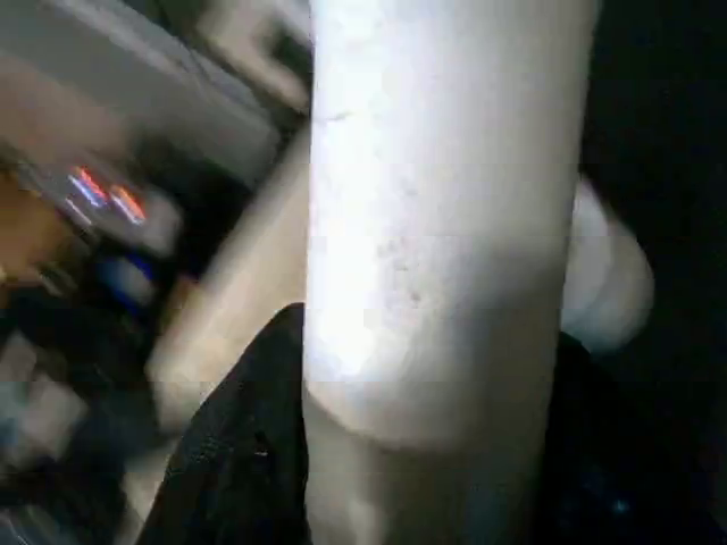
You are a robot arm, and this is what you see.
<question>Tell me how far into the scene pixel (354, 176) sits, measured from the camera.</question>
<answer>Somewhere near 6.5 cm.</answer>
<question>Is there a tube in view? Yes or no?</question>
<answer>Yes</answer>
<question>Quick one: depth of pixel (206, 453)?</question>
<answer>Roughly 6.4 cm from the viewpoint.</answer>
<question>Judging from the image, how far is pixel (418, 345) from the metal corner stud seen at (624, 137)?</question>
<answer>This image doesn't seem to have a metal corner stud in it.</answer>
